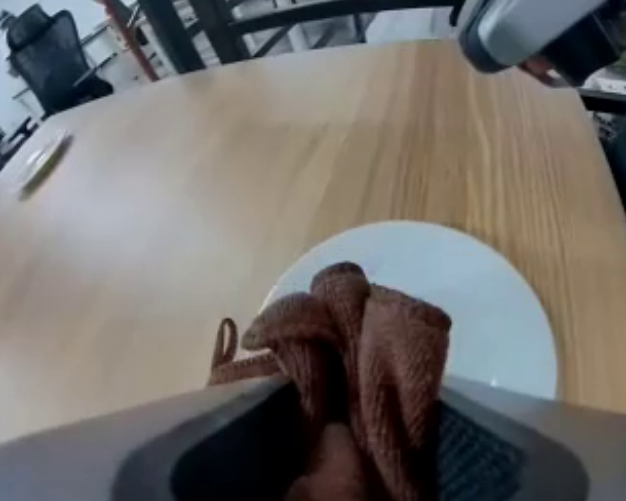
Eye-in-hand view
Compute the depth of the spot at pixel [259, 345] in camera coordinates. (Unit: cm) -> 9.8
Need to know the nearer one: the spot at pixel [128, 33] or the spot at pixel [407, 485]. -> spot at pixel [407, 485]
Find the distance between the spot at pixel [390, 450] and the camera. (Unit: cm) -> 7.5
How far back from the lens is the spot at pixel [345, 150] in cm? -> 26.7
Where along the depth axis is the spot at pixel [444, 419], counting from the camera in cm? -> 7.4
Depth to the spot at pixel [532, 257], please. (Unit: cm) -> 16.6
